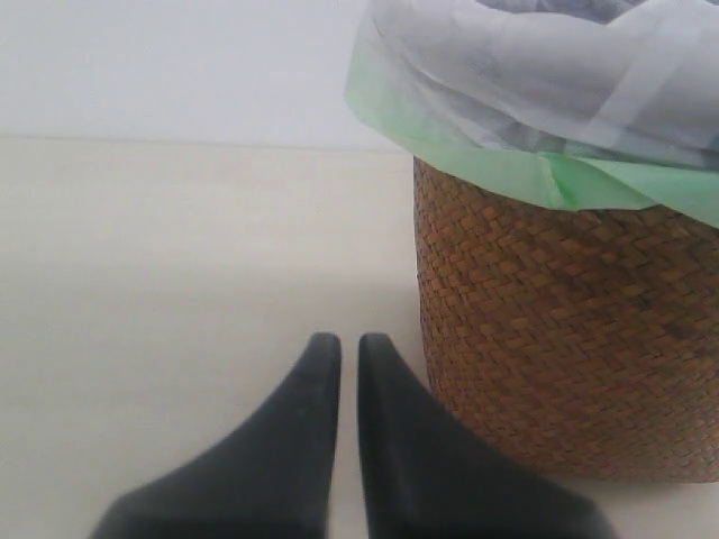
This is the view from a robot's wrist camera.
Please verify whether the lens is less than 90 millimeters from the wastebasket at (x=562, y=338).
no
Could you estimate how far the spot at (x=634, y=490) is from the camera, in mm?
approximately 301 millimeters
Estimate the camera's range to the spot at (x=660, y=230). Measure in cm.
approximately 17.9 centimeters
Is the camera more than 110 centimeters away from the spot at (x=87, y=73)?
no
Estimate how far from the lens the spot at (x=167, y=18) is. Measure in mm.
approximately 575 millimeters
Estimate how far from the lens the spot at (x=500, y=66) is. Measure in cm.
approximately 17.2 centimeters
